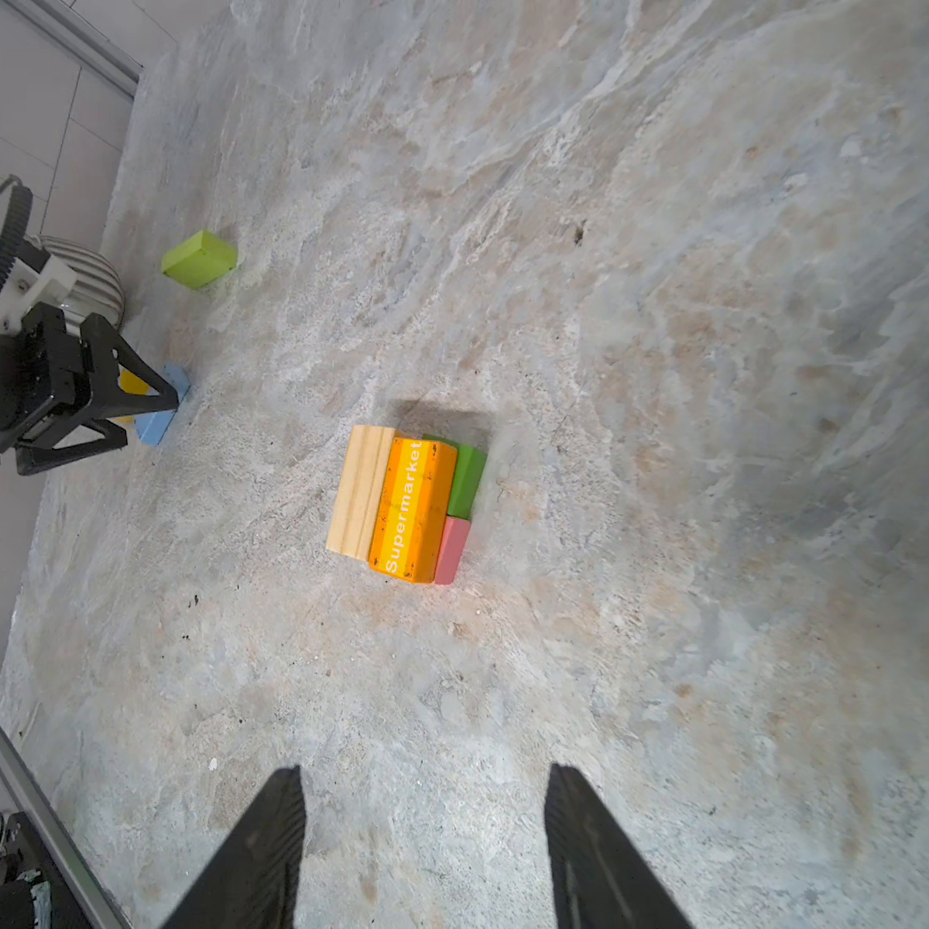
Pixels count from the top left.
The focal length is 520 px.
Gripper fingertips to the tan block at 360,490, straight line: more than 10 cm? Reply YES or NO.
YES
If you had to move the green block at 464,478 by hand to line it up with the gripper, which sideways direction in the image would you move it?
left
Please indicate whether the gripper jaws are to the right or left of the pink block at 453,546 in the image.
left
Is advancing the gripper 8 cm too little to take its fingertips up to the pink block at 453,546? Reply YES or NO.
YES
